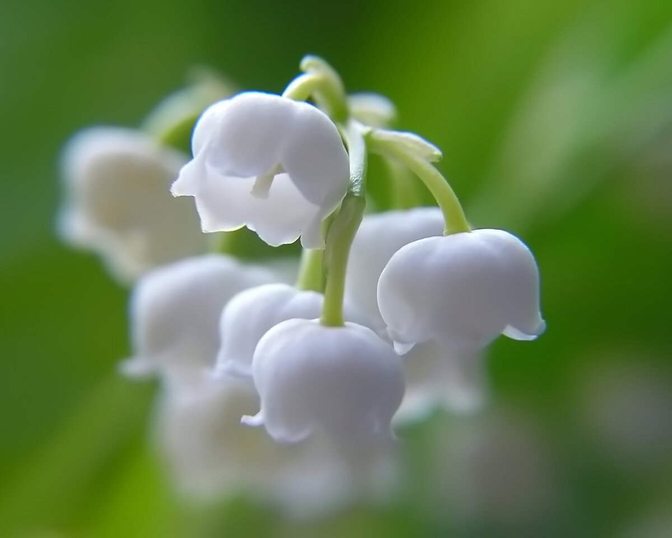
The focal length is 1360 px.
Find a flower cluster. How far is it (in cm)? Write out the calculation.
Location: (334, 302)
Edge pixels: (75, 137), (471, 406)
Span in pixels = √((471 − 75)² + (406 − 137)²) = 479 px
Actual span ≈ 2.5 cm
Depth = focal length × actual span ÷ span in pixels = 1360 × 2.5 ÷ 479 = 7.1 cm
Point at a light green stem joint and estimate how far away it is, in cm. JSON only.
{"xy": [340, 256], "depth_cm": 6.6}
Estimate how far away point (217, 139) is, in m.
0.064
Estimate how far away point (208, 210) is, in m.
0.067
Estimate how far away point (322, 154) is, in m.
0.063
